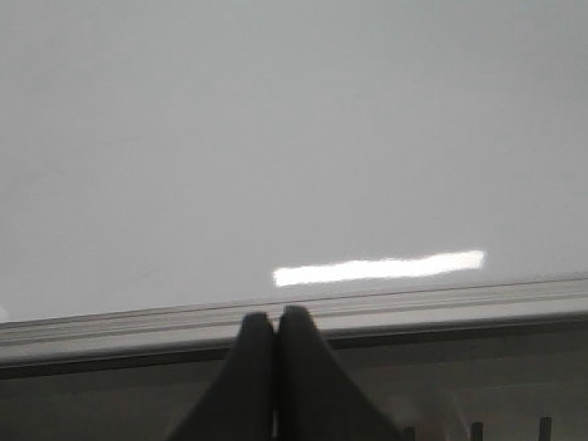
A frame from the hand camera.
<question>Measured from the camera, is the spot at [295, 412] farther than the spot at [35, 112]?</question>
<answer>No.</answer>
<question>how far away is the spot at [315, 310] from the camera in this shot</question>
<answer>0.299 m.</answer>
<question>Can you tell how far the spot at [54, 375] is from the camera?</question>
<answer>0.319 m.</answer>
